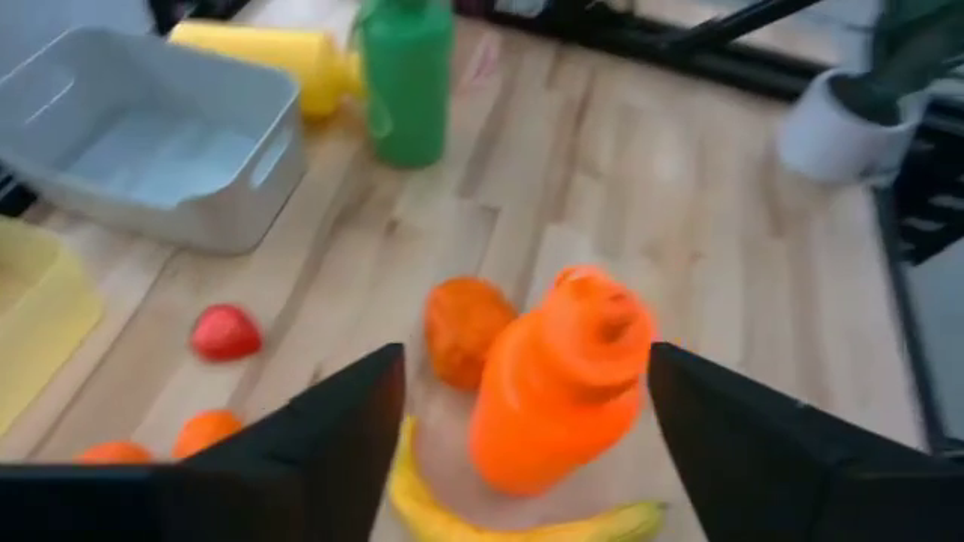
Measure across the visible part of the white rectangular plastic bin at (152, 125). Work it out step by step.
Physical span ≈ 15.3 cm
Edges: (125, 228), (173, 46)
Apparent span = √((173 - 125)² + (228 - 46)²) = 188 px
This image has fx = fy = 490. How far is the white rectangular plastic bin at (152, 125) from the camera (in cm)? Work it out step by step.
Distance = focal length · physical span / apparent span = 490 · 15.3 / 188 = 39.9 cm
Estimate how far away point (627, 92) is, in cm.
55.0
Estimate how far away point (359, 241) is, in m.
0.405
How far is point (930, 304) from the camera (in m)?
0.431
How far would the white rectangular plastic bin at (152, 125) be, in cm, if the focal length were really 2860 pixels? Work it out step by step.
Distance = focal length · physical span / apparent span = 2860 · 15.3 / 188 = 232.8 cm
